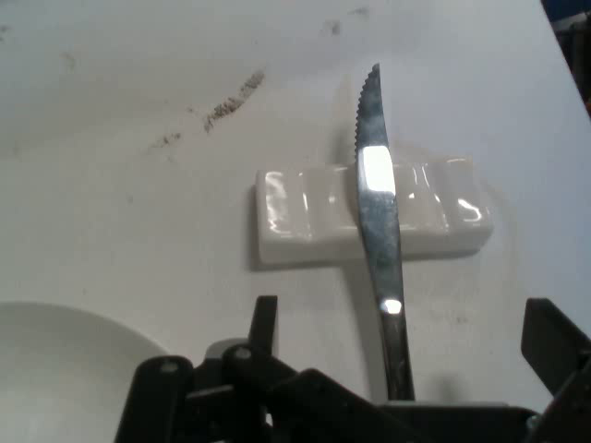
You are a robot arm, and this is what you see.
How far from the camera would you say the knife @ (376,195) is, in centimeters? 24.7
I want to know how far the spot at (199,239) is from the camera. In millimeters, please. 257
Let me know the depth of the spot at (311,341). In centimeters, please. 24.0
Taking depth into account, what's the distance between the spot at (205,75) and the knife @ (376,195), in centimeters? 11.8
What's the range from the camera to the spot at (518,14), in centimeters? 33.3
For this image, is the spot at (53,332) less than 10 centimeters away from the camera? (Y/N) N
